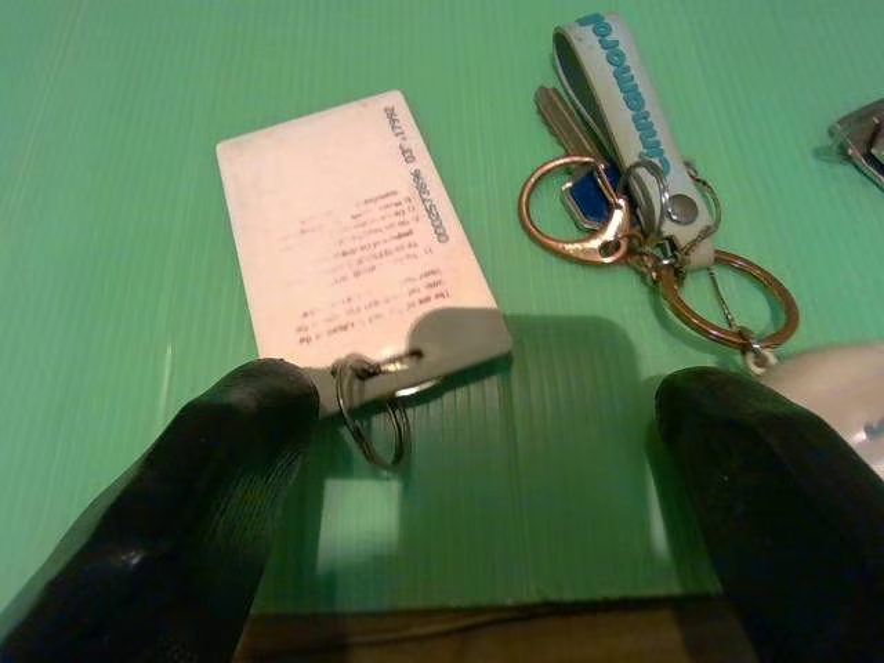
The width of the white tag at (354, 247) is 4.5 cm.
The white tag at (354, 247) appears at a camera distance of 11.3 cm.
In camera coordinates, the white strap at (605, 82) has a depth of 11.6 cm.
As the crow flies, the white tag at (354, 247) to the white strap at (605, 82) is 6.3 cm.
